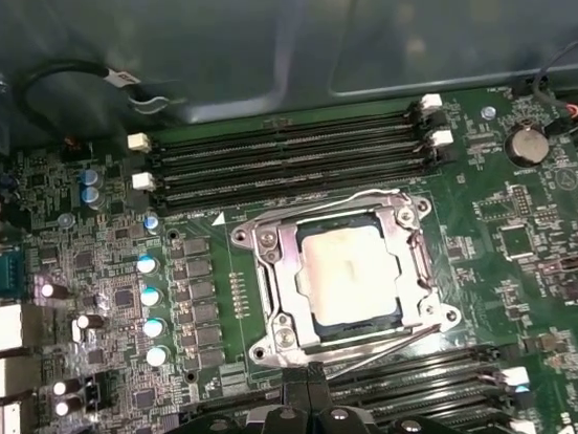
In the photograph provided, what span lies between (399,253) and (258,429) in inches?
4.73

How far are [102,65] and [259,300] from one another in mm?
122

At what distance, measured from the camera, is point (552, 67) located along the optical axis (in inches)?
9.25

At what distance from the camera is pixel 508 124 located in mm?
233

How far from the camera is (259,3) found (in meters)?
0.150

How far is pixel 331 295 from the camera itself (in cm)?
19.2

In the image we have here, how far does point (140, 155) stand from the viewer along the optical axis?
19.2 cm

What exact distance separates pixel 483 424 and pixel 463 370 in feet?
0.075

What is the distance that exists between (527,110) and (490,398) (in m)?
0.156

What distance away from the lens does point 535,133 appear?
22.6cm

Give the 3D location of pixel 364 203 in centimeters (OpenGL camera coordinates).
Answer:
(3.8, 0.7, -20.9)

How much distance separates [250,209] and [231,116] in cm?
5.2

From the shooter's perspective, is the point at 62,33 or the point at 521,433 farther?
the point at 521,433

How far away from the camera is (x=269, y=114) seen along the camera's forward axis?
22.3 cm

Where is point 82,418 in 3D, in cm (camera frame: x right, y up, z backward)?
(-9.0, -8.8, -17.6)

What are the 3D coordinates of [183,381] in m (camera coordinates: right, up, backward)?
(-0.047, -0.074, -0.184)

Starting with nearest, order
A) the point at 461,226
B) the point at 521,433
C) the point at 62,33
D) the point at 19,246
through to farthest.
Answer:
the point at 62,33
the point at 521,433
the point at 19,246
the point at 461,226

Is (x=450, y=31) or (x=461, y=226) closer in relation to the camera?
(x=450, y=31)

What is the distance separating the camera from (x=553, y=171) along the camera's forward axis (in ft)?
0.748

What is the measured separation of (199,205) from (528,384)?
17.8 cm

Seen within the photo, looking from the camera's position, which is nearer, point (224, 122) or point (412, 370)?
point (412, 370)

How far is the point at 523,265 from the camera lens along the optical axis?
212 mm

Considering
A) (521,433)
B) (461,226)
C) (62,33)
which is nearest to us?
(62,33)
